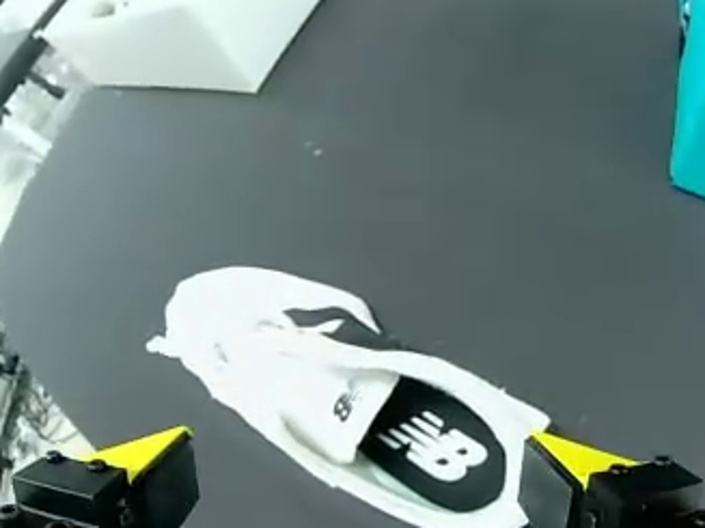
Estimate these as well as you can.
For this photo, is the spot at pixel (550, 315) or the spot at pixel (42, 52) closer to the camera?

the spot at pixel (550, 315)

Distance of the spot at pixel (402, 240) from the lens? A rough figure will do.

approximately 34 centimetres

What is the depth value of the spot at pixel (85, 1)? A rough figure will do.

approximately 54 centimetres

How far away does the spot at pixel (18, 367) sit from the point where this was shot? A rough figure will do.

approximately 145 centimetres

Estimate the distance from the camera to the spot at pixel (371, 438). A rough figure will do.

approximately 25 centimetres

